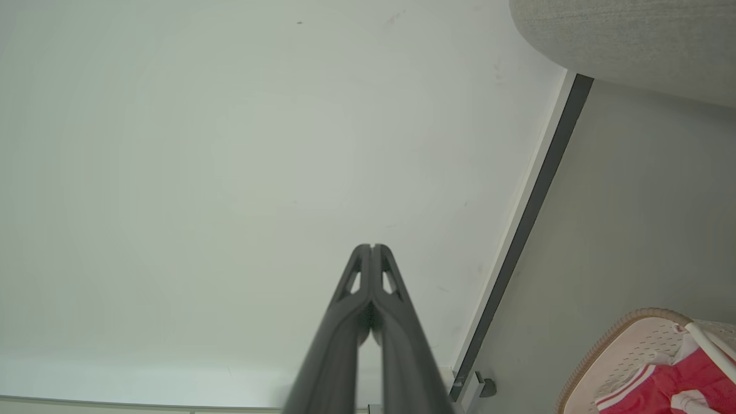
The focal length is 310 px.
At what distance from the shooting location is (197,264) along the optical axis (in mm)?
801

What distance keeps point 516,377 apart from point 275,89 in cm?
93.8

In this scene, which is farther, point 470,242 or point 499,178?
point 470,242

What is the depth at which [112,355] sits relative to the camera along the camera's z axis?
0.954 metres

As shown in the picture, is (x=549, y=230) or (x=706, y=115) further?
(x=549, y=230)

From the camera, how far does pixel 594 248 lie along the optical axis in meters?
0.587

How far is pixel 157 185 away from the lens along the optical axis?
2.284ft

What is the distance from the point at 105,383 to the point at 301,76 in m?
1.281

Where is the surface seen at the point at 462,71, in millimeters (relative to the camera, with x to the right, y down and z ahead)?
(187, -267, 618)

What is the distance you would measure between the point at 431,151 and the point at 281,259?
0.469m

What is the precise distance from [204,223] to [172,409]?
76.1 centimetres

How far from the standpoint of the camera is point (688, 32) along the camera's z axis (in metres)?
0.168

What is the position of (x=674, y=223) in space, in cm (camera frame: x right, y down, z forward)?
(47.4, 2.3, 43.8)

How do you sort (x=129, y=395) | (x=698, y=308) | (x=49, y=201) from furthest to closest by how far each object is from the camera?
1. (x=129, y=395)
2. (x=49, y=201)
3. (x=698, y=308)

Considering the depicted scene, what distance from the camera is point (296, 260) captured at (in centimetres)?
81.0

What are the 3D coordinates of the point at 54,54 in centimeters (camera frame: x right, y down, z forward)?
(-58.8, -28.6, 56.7)

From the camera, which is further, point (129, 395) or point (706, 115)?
point (129, 395)

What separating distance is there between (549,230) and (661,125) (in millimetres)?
317

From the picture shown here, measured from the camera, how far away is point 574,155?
2.191 feet

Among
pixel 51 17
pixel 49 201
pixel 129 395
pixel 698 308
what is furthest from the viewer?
pixel 129 395

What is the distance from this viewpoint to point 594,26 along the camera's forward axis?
0.786ft

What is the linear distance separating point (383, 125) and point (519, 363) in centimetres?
72.5

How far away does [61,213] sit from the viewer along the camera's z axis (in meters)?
0.712
